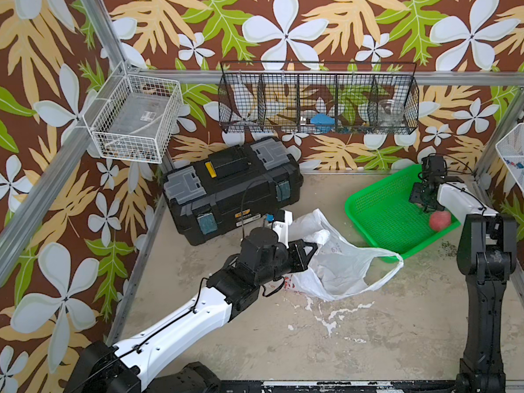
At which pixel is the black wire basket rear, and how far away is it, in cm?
(283, 97), 99.5 cm
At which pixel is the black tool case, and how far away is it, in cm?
(207, 200), 92.0 cm
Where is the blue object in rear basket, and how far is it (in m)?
(323, 122), 0.961 m
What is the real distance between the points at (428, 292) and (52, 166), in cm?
97.8
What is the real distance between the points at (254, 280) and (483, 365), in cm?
49.8
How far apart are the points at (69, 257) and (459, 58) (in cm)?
113.2
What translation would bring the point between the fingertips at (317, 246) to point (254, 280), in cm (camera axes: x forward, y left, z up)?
-17.6, 12.5, -4.0
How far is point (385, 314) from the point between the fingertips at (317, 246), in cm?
29.7
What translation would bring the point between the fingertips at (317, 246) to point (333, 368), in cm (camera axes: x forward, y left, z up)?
2.2, -4.1, -30.8
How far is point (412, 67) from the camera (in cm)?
92.3
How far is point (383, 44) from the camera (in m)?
0.89
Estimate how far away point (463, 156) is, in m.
1.22
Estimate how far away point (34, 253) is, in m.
0.64
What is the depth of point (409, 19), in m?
0.84
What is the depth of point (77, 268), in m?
0.76
